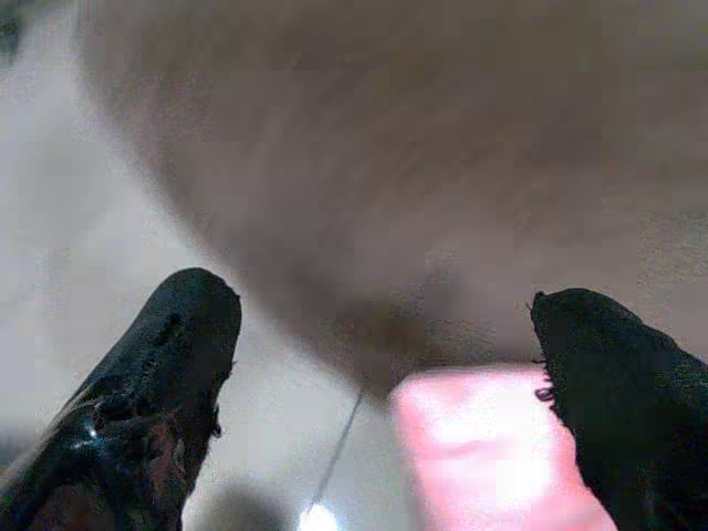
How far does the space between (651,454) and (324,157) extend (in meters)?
0.168

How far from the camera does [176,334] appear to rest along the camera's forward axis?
7.3 centimetres

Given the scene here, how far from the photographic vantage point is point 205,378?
0.078 m

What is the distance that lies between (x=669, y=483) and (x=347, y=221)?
14.9cm

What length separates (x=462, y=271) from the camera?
6.96 inches

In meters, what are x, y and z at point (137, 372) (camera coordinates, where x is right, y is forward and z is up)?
(-0.031, 0.065, -0.016)

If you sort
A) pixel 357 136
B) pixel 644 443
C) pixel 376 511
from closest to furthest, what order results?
pixel 644 443, pixel 357 136, pixel 376 511

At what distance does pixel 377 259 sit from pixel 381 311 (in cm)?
2.6

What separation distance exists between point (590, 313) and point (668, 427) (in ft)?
0.084

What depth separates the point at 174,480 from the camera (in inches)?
2.65

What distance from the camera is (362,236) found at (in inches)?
7.60

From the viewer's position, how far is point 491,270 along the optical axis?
6.81 inches

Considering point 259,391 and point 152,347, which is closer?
point 152,347

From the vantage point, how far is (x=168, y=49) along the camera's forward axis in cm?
26.4

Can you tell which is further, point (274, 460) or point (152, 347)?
point (274, 460)

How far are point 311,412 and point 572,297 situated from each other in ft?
1.511

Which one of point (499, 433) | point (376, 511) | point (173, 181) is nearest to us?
point (499, 433)

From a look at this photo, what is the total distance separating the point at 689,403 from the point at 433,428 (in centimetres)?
10.0

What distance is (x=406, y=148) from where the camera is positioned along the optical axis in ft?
0.635

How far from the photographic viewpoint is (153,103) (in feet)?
0.846

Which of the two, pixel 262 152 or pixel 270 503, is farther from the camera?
pixel 270 503

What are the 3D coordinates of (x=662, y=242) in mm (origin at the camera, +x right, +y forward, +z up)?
(111, 160, 6)

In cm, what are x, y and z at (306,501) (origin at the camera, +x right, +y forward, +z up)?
(-4.7, 46.0, -24.7)
